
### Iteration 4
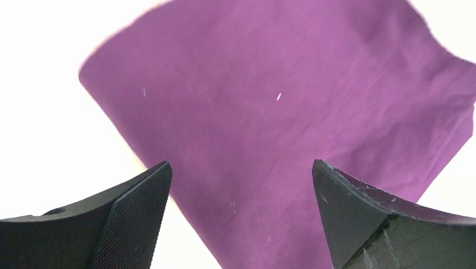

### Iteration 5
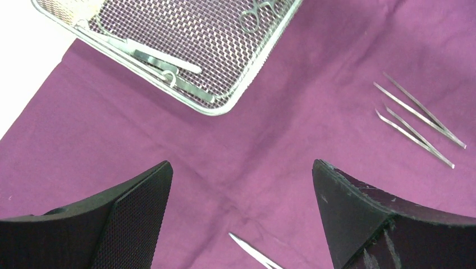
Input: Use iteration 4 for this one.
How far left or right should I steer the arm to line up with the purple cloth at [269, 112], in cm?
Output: 2.8 centimeters right
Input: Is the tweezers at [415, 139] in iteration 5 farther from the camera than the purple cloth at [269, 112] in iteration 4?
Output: yes
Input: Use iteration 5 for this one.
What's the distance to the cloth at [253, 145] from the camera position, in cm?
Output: 30.7 centimeters
